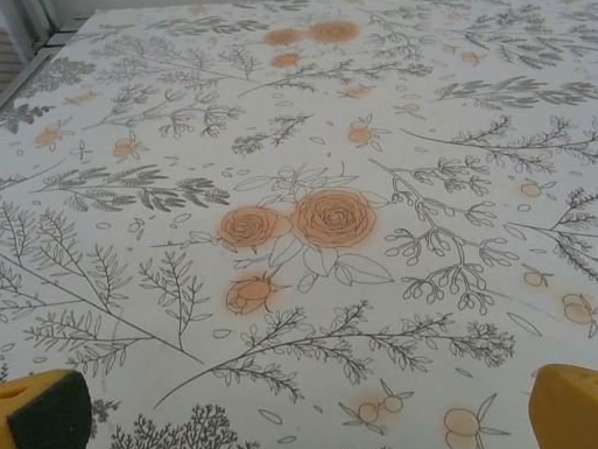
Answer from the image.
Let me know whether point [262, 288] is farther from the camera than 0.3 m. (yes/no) no
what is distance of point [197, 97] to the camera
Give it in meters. 0.306
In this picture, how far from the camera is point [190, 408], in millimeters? 162
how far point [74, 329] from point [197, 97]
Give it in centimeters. 17.6
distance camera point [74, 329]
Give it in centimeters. 18.8
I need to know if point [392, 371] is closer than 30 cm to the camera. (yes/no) yes
